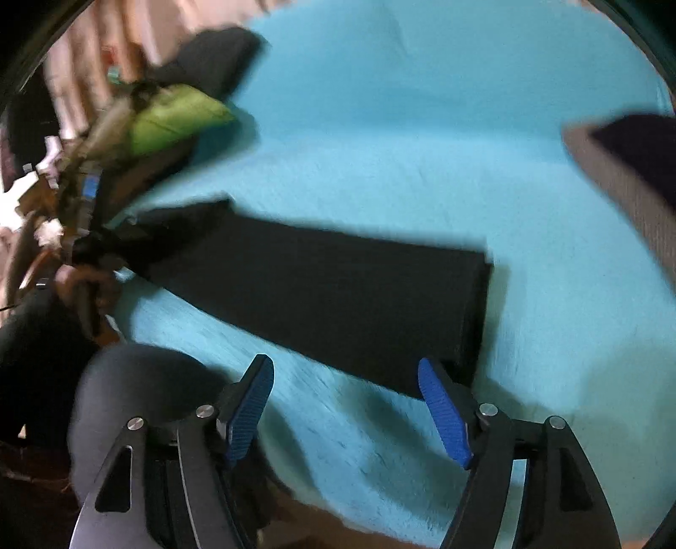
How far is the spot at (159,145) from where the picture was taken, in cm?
52.9 cm.
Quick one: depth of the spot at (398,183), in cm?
32.9 cm.
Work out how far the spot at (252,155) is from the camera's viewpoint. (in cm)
59.1 cm.
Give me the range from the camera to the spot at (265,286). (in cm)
20.8 cm.
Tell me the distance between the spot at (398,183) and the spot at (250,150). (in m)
0.523 m.
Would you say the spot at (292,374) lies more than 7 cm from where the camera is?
Yes.
